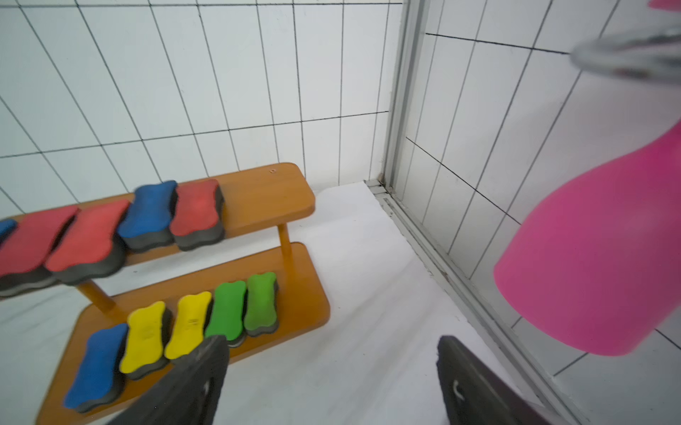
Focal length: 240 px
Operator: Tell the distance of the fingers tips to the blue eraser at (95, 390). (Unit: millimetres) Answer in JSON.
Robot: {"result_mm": 274}
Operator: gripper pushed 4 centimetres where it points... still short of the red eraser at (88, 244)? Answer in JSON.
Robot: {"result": true}
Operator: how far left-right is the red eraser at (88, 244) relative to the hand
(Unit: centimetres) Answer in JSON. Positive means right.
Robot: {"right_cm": -18.0}
